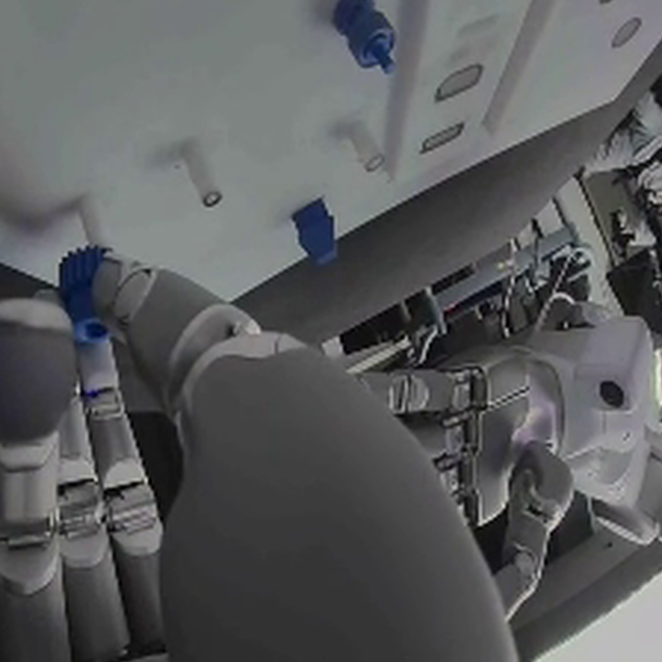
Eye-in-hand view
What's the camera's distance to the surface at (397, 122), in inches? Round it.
Roughly 7 in from the viewpoint.
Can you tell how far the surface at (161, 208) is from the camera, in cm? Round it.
Maybe 14 cm.
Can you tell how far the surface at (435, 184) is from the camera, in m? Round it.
That's 0.29 m.
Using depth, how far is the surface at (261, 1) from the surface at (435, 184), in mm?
Best guess: 216 mm.
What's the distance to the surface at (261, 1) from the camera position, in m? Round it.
About 0.10 m.
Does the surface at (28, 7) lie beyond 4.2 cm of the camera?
yes
